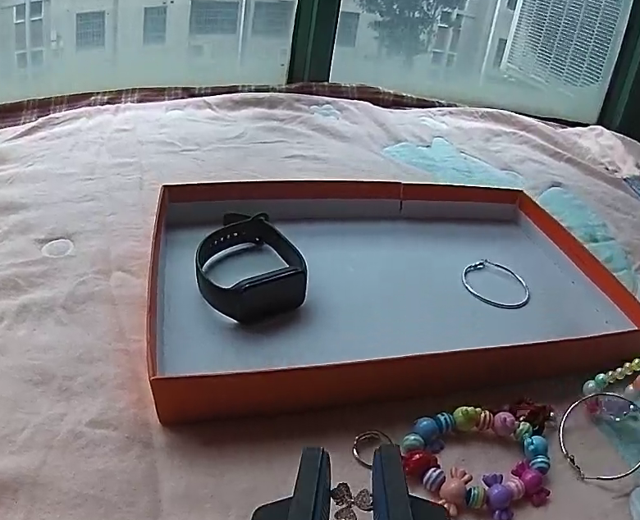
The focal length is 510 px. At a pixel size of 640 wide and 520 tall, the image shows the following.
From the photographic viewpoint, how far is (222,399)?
208 millimetres

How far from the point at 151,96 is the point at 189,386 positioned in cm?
51.5

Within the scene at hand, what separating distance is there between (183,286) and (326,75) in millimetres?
472

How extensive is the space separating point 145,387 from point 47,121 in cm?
44.4

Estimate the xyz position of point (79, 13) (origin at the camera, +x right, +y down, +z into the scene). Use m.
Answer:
(-0.310, -0.326, 0.542)

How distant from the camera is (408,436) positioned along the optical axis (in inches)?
8.23

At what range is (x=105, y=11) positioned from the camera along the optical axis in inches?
21.84

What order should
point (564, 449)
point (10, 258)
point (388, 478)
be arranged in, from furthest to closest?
1. point (10, 258)
2. point (564, 449)
3. point (388, 478)

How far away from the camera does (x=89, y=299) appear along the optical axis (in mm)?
277

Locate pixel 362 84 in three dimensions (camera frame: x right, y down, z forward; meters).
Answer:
(0.058, -0.259, 0.707)

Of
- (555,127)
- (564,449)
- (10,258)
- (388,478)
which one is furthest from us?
(555,127)

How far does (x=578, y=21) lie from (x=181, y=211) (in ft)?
2.536

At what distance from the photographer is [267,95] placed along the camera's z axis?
2.037 ft

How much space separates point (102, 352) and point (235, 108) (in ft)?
1.387

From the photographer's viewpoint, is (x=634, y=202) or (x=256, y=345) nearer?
(x=256, y=345)

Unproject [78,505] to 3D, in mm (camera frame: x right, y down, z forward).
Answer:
(-99, 94, 168)

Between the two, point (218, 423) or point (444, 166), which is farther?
point (444, 166)

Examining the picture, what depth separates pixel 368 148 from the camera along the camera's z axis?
53.9 centimetres

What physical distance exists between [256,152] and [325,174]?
79 mm

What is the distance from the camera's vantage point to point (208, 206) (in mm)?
358

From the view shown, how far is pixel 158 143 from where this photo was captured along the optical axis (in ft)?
1.603

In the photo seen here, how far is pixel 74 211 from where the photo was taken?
0.367m

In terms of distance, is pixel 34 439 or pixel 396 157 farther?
pixel 396 157
